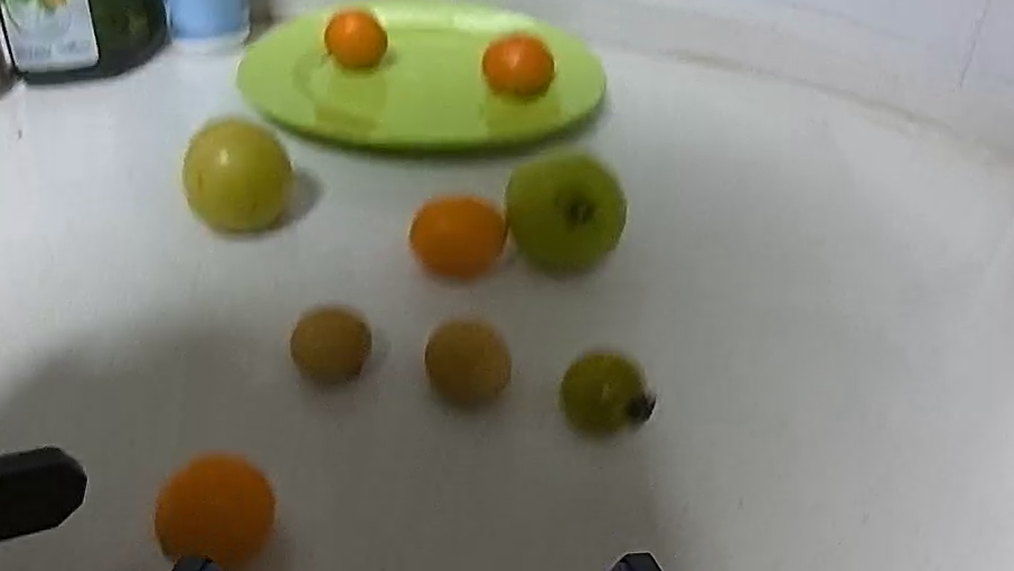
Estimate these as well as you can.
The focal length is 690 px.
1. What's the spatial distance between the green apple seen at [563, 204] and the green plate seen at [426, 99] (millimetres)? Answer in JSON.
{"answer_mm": 165}
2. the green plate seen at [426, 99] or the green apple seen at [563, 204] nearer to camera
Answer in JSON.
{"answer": "green apple"}
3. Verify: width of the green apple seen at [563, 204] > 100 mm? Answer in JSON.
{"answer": false}
